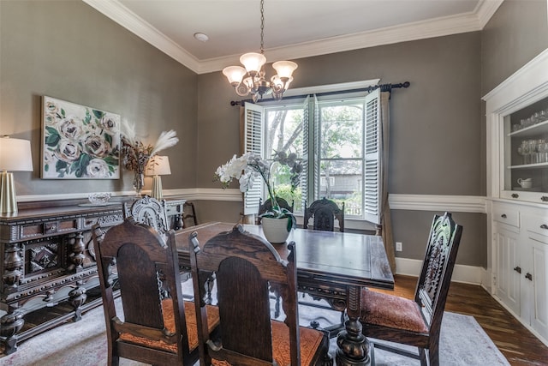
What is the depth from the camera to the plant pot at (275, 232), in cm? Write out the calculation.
Opposite edges: (262, 230), (289, 230)
Physical size parallel to the image plane ~ 18.3 cm
Size in the image = 289 - 262 = 27 px
Focal length ~ 260 px
Depth = focal length * physical size / size in the image = 260 * 18.3 / 27 = 176.2 cm
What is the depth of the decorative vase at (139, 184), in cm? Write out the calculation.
Opposite edges: (140, 173), (138, 197)
Physical size parallel to the image plane ~ 28.9 cm
Size in the image = sqrt((140 - 138)**2 + (197 - 173)**2) = 24 px
Depth = focal length * physical size / size in the image = 260 * 28.9 / 24 = 313.1 cm
